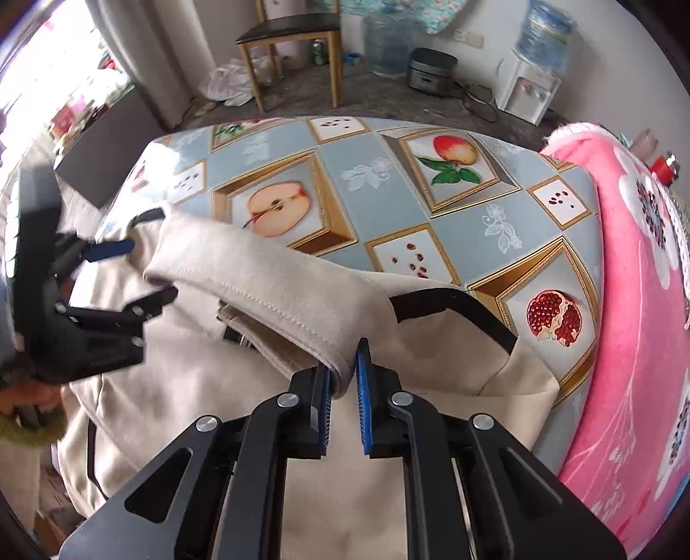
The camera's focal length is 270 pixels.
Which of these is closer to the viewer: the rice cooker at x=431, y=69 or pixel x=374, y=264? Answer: pixel x=374, y=264
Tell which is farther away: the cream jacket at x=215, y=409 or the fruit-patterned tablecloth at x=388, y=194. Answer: fruit-patterned tablecloth
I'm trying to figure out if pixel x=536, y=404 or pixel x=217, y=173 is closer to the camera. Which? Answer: pixel x=536, y=404
